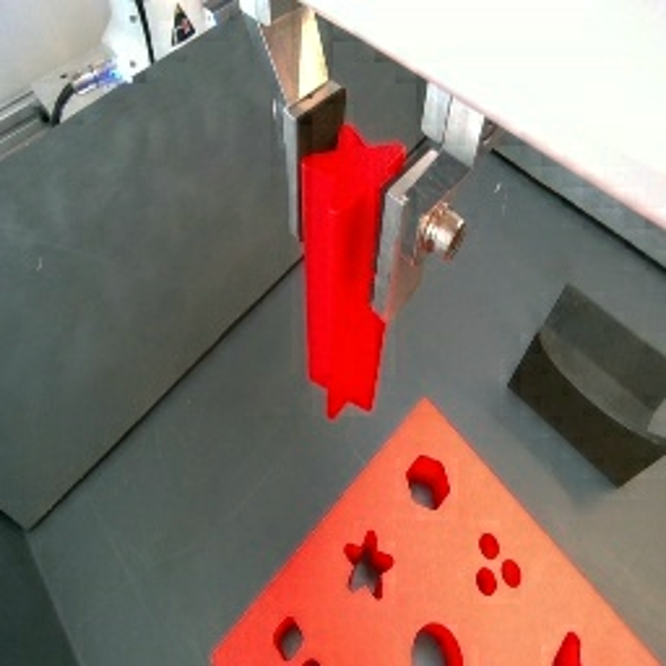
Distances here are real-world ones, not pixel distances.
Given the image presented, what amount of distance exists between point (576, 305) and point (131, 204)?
463 mm

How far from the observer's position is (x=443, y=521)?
0.320 meters

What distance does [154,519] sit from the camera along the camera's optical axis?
372mm

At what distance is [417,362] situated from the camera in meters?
0.438

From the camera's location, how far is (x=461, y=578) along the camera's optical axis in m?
0.303

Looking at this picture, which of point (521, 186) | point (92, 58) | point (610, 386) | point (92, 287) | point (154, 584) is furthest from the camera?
point (92, 58)

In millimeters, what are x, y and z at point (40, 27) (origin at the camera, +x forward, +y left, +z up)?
(632, 445, 362)

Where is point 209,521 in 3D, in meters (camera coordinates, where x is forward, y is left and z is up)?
(0.371, 0.106, -0.127)

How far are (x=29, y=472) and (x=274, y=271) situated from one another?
10.95 inches

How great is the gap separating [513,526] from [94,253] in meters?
0.404

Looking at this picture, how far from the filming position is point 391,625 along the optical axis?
0.290m

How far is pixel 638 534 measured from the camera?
360 millimetres

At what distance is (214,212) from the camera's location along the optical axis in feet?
1.423

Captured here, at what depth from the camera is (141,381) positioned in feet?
1.324

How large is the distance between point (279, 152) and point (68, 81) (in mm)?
405

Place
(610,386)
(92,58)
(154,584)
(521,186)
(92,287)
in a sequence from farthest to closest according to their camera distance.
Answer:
(92,58) > (521,186) > (610,386) > (92,287) > (154,584)

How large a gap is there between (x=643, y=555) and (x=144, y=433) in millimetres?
469

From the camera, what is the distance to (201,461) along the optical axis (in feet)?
1.295

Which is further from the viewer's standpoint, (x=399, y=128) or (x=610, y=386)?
(x=399, y=128)

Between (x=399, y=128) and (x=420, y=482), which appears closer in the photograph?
(x=420, y=482)

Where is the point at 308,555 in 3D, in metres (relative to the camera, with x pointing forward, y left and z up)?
(0.312, 0.013, -0.126)

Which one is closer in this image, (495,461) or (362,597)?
(362,597)

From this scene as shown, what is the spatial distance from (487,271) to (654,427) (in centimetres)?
20.3
